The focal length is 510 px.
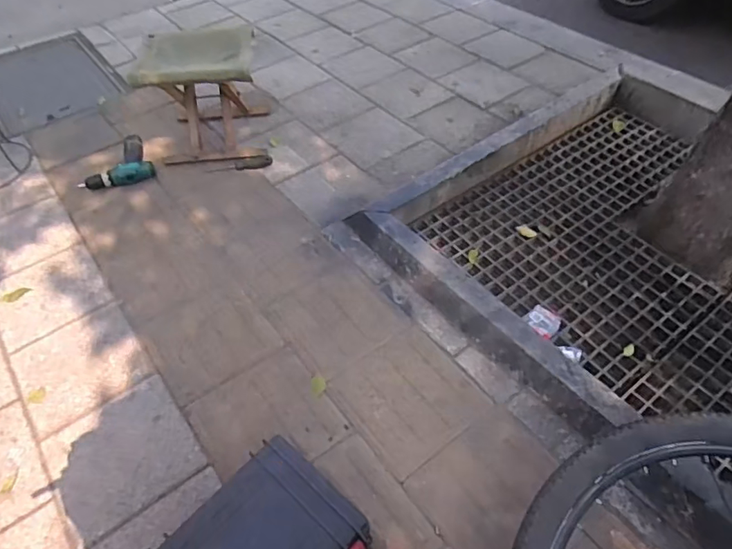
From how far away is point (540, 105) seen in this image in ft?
5.30

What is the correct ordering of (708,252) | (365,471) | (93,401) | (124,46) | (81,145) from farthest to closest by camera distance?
(124,46) > (81,145) > (708,252) > (93,401) > (365,471)

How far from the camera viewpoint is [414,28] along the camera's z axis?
1965mm

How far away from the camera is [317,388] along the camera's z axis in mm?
1043

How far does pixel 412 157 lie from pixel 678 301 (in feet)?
2.54

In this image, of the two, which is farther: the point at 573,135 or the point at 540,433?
the point at 573,135

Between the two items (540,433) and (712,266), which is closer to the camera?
(540,433)

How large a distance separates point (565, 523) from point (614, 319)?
0.59m

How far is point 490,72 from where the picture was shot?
5.824ft

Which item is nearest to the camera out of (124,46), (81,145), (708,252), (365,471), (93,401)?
(365,471)

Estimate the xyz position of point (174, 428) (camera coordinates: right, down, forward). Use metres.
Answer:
(-0.373, 0.299, 0.986)

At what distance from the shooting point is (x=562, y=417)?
0.97 metres

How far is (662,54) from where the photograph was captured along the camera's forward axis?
2.29m

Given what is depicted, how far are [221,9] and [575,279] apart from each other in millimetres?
1862

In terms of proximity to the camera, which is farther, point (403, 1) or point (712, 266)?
point (403, 1)

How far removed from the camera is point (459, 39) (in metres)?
1.90

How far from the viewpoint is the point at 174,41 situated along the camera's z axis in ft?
4.52

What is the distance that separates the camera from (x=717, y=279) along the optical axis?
1.27 m

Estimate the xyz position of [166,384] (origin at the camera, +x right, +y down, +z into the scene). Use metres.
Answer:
(-0.410, 0.225, 1.041)

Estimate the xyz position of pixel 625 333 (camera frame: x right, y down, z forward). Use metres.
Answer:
(0.590, 0.134, 1.162)

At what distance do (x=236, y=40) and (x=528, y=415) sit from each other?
3.987 ft

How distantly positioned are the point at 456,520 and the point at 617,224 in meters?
0.91

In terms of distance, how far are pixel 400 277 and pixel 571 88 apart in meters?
0.96
